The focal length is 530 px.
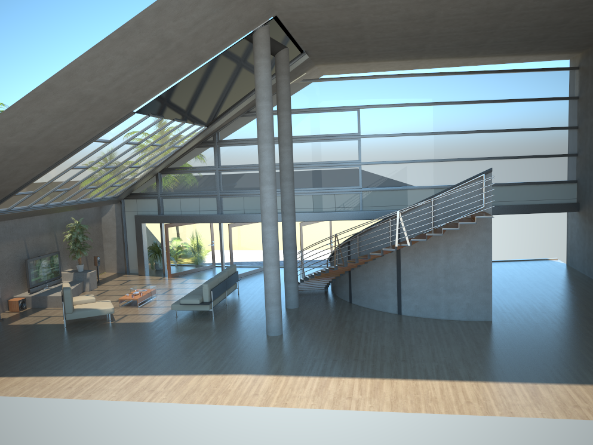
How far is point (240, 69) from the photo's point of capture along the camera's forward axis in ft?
43.9

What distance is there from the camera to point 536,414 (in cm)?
799

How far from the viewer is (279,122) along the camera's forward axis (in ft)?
45.9

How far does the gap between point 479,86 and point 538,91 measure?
6.42 ft

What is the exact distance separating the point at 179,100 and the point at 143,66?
9.60 feet

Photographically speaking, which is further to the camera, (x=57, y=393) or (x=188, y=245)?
(x=188, y=245)

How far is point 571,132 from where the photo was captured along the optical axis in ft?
57.7

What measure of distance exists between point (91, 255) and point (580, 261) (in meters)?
17.2

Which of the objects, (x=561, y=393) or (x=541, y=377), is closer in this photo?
(x=561, y=393)

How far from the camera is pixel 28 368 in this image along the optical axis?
10.8 meters

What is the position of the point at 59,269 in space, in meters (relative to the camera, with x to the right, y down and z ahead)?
(-7.72, 1.52, 17.24)

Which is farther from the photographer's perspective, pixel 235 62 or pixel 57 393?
pixel 235 62

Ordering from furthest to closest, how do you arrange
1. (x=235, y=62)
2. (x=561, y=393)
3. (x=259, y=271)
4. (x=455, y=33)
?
(x=259, y=271), (x=455, y=33), (x=235, y=62), (x=561, y=393)

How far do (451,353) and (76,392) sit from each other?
713 cm

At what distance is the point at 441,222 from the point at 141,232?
11534mm

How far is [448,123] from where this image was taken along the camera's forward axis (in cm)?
1755

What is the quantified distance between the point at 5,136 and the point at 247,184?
9.44 metres

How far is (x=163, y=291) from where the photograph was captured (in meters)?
17.2

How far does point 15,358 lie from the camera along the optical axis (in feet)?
37.2

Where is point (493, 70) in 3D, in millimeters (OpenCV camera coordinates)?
(6440, -4957, 17295)

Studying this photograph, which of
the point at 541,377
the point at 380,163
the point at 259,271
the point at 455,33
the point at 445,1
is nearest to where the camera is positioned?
the point at 541,377

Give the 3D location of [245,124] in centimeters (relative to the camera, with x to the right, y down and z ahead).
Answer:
(-177, -337, 1823)

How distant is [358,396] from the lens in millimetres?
8830
